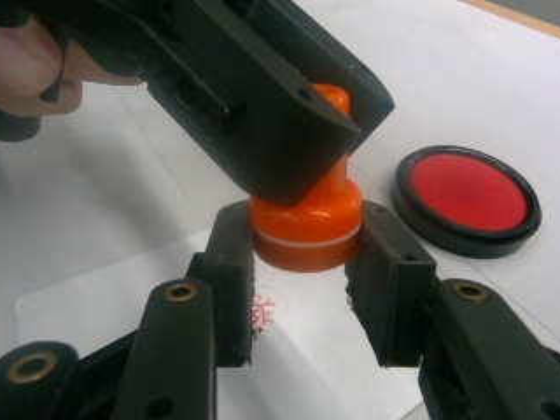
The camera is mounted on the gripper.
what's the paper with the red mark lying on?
The paper with the red mark is lying on a white tabletop.
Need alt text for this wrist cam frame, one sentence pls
Black grippers around a shiny orange object above a white surface, with a round red pad nearby.
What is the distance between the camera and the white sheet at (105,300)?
14.9 centimeters
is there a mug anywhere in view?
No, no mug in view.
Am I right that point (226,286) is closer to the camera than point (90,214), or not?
yep
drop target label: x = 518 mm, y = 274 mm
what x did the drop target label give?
The drop target's x is 518 mm.
